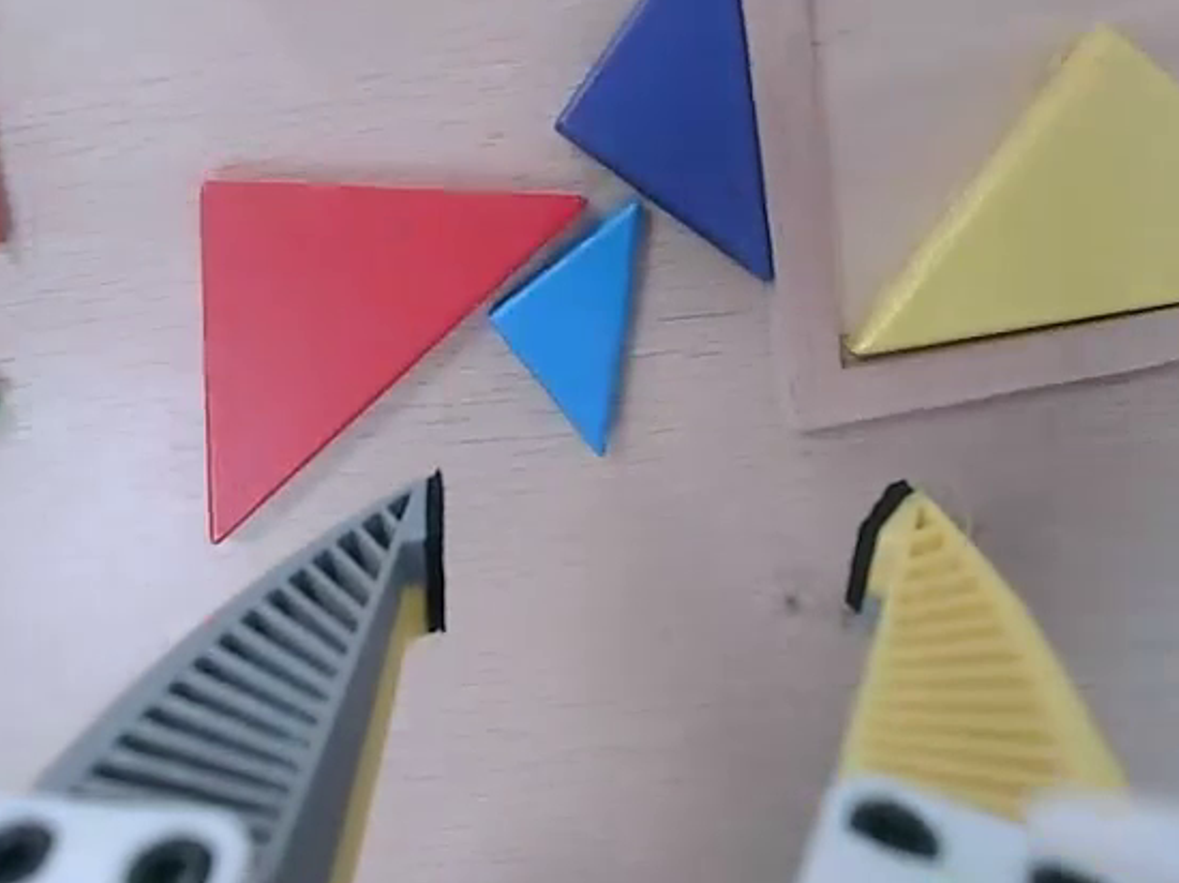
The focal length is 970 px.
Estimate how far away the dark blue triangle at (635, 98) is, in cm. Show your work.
Real span: about 3.2 cm
Opposite edges: (566, 107), (749, 84)
Apparent span = sqrt((749 - 566)^2 + (107 - 84)^2) = 184 px
Depth = focal length * real span / apparent span = 970 * 3.2 / 184 = 16.9 cm
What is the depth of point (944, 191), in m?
0.18
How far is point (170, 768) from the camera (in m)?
0.08
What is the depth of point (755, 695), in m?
0.20
